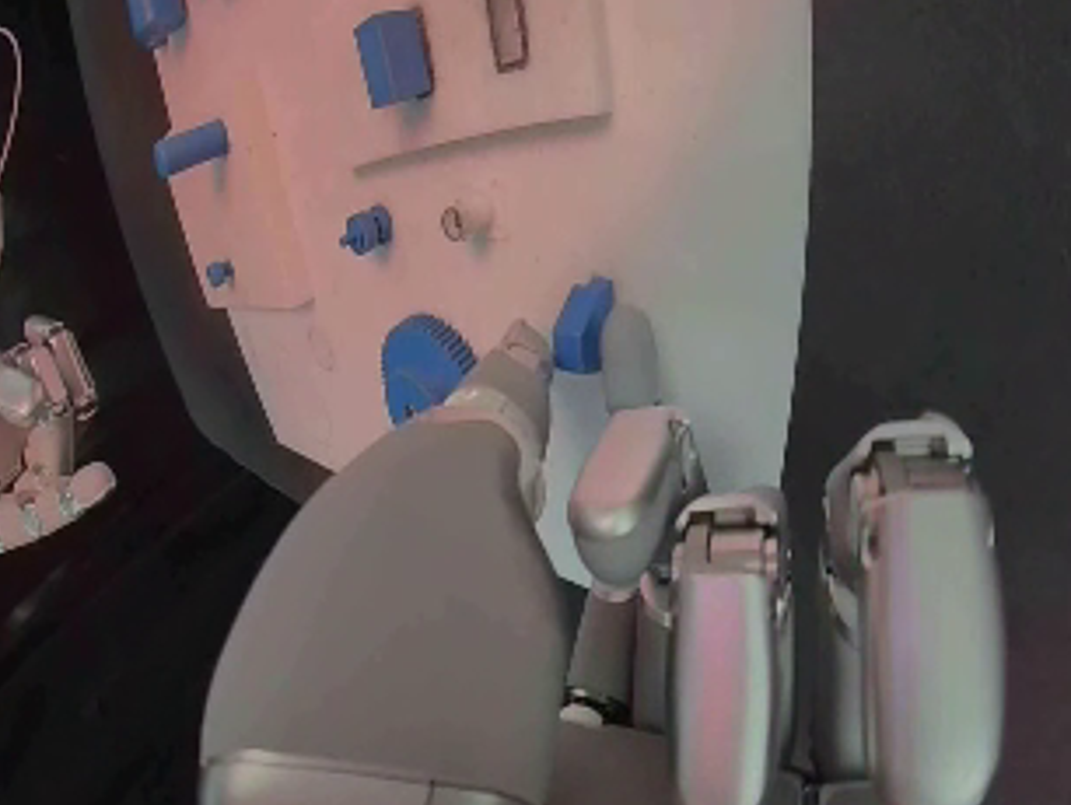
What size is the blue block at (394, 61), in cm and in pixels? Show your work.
Actual size ≈ 2.2 cm
Opposite edges: (386, 16), (402, 98)
Size in pixels = √((402 - 386)² + (98 - 16)²) = 84 px
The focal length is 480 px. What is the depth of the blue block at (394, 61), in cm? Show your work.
Depth = focal length × actual size / size in pixels = 480 × 2.2 / 84 = 12.6 cm
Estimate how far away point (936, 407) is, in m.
0.11
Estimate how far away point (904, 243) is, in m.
0.10
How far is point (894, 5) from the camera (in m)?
0.07
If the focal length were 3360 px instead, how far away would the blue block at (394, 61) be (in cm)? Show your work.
Depth = focal length × actual size / size in pixels = 3360 × 2.2 / 84 = 88.0 cm
